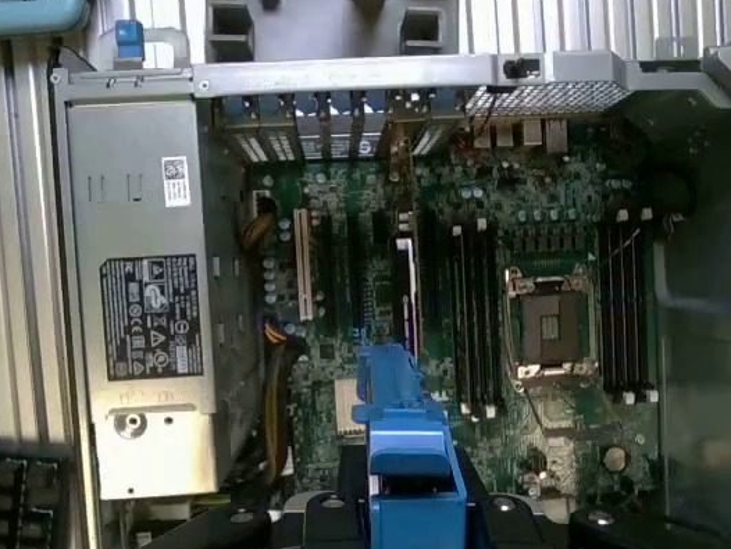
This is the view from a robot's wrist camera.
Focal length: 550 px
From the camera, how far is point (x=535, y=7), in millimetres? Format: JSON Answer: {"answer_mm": 466}
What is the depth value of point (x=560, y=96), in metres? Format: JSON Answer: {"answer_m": 0.334}
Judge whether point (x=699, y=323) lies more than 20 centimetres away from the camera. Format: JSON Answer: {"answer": true}
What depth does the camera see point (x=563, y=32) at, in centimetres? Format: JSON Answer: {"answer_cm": 46.7}
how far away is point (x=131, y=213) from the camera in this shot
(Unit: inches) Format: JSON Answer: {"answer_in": 11.2}
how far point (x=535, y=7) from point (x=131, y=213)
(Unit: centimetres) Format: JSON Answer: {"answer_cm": 37.4}
